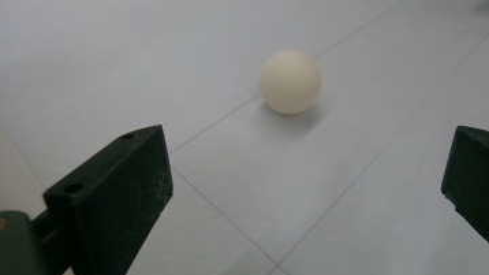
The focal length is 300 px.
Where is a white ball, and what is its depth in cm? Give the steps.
Location: (291, 80)
Edge pixels: (290, 49), (290, 114)
Apparent span = 114 - 49 = 65 px
True span ≈ 3.9 cm
Distance = focal length × true span / apparent span = 300 × 3.9 / 65 = 18.0 cm
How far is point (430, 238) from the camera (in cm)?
14.7
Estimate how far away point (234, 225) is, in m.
0.145
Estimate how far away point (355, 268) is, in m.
0.135
